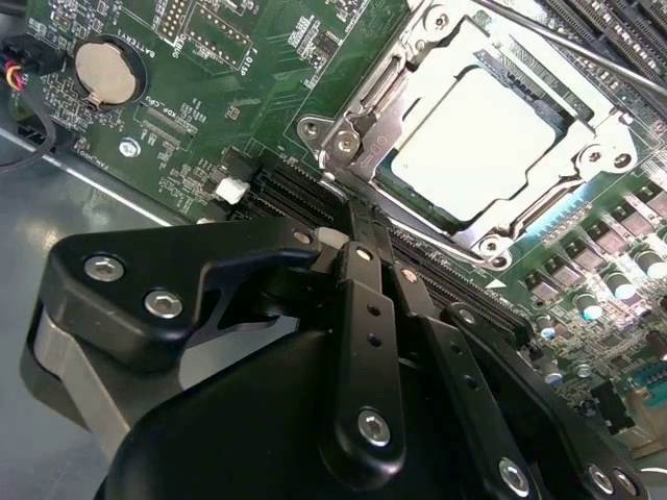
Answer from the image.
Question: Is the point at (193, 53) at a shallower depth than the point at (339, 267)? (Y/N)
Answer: N

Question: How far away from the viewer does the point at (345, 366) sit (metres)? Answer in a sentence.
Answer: The point at (345, 366) appears at a camera distance of 0.072 m.

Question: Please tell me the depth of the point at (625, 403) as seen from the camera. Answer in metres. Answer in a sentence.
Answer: The depth of the point at (625, 403) is 0.200 m.

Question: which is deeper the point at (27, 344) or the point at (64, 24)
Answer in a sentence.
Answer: Ranking the point at (27, 344) and the point at (64, 24) by depth, the farther comes out as the point at (64, 24).

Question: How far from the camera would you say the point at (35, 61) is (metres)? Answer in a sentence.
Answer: The point at (35, 61) appears at a camera distance of 0.129 m.

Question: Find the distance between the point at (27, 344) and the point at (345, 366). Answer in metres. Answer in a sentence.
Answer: Taking depth into account, the point at (27, 344) and the point at (345, 366) are 0.059 m apart.

